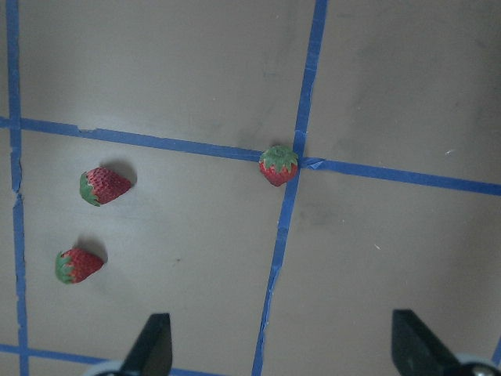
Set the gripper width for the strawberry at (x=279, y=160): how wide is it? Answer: about 0.030 meters
